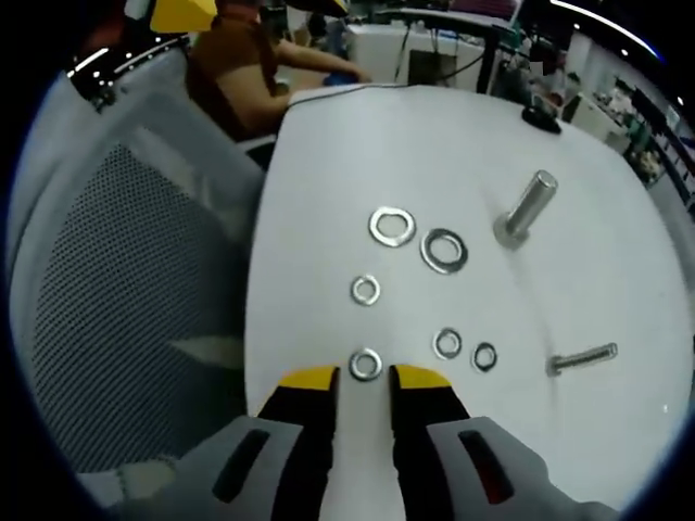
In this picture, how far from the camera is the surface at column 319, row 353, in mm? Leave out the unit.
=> 129
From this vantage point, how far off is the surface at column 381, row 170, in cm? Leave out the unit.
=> 19.9
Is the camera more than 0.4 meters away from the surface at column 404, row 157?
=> No
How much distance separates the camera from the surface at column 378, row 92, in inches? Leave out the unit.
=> 11.7
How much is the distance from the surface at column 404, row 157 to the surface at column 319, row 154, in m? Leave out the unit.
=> 0.086
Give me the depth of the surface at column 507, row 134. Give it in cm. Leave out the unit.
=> 24.4
